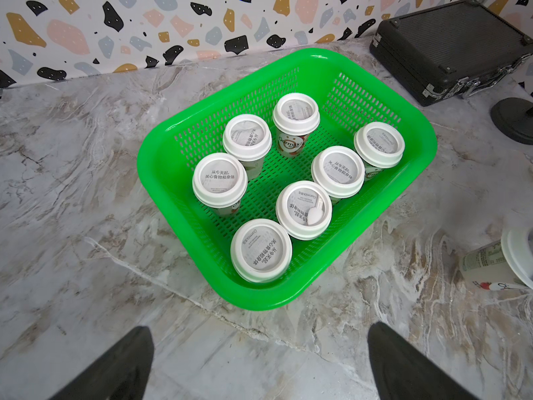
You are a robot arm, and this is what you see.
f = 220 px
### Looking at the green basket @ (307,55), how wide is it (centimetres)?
26.5 centimetres

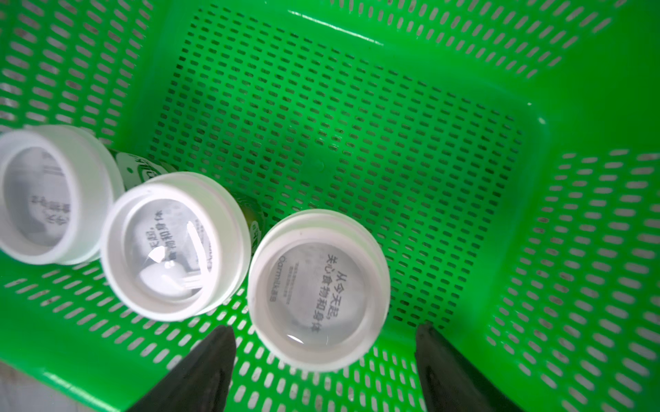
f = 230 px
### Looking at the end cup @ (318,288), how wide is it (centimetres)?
6.5 centimetres

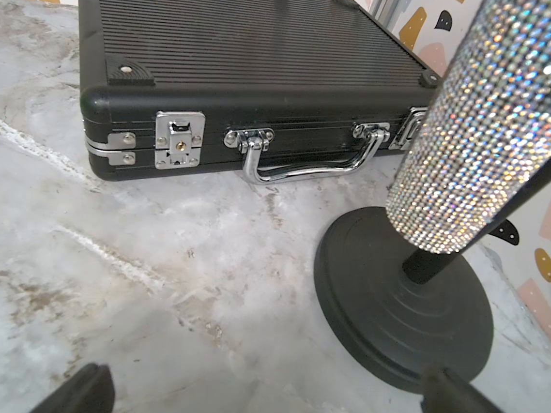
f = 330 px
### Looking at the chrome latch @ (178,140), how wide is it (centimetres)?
2.8 centimetres

